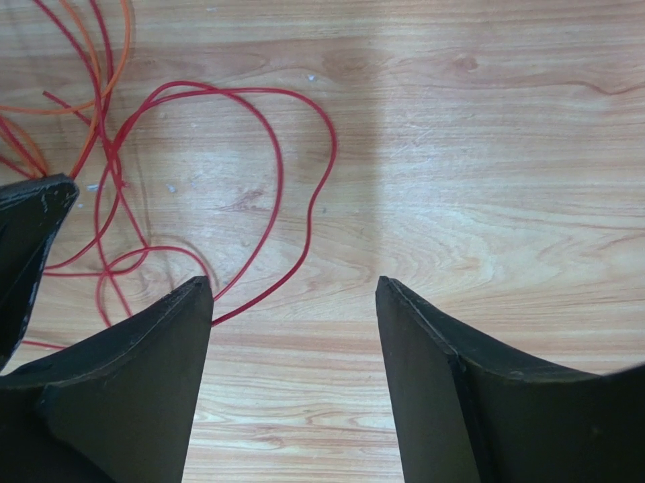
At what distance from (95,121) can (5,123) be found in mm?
45

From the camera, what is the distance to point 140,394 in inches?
3.19

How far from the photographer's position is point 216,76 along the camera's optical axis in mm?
185

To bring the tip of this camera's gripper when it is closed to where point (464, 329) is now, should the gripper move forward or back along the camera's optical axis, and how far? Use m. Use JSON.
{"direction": "back", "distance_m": 0.050}

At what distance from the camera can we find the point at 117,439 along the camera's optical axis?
71 mm

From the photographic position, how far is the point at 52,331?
0.232 metres

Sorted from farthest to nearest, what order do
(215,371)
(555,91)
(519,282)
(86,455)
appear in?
(215,371)
(519,282)
(555,91)
(86,455)

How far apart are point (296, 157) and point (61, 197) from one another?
0.103 metres

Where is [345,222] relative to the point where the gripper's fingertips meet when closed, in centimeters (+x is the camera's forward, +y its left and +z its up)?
(5.7, -2.1, 2.6)

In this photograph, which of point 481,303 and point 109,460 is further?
point 481,303

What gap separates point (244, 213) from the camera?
20.6 cm

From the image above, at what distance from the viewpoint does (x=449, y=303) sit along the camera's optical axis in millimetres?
219

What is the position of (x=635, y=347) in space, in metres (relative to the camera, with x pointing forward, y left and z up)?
(0.225, -0.155, -0.053)

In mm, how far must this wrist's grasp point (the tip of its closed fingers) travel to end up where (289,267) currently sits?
66

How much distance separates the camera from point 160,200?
20.5cm

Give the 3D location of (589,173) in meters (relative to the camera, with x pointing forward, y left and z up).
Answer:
(0.196, -0.116, 0.030)

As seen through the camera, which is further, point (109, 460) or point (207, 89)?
point (207, 89)

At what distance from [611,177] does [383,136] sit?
0.101m

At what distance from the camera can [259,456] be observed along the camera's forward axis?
258 millimetres

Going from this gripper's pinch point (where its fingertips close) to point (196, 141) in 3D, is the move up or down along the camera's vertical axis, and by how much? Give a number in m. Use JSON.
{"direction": "up", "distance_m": 0.062}

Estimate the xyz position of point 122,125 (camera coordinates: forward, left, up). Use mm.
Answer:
(193, 92, 53)

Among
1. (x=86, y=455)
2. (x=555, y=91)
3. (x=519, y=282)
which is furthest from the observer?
(x=519, y=282)

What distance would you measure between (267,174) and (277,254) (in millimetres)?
40

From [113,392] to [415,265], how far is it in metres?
0.164

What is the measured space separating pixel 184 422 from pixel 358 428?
15.8 centimetres

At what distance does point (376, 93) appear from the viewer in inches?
7.33

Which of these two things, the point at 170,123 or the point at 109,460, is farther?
the point at 170,123
